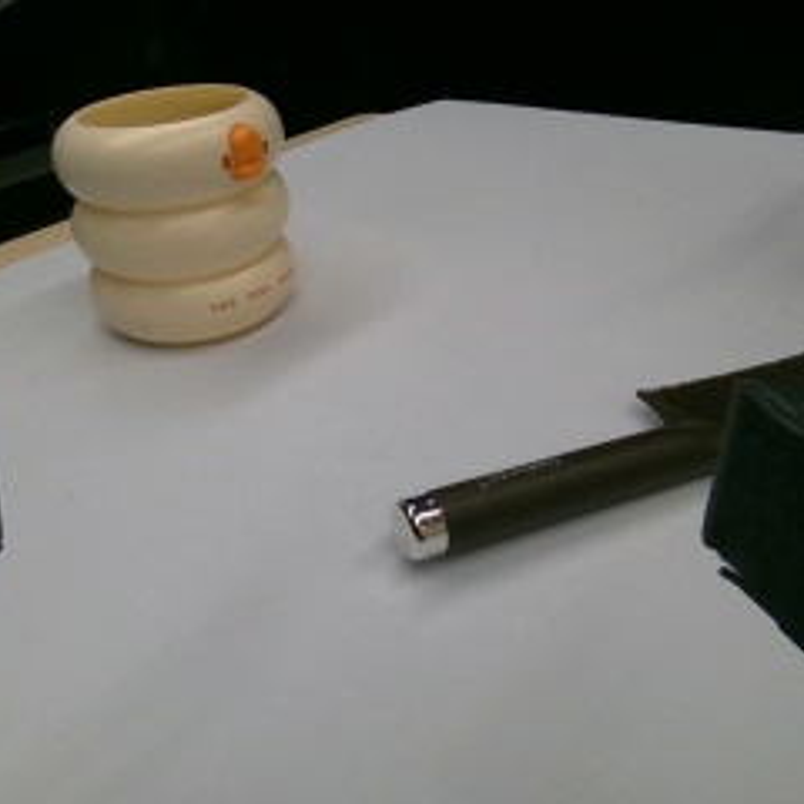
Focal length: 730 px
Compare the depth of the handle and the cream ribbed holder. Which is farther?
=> The cream ribbed holder
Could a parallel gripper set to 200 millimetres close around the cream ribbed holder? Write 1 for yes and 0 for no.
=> 1
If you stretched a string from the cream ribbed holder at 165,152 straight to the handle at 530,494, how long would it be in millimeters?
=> 190 millimetres
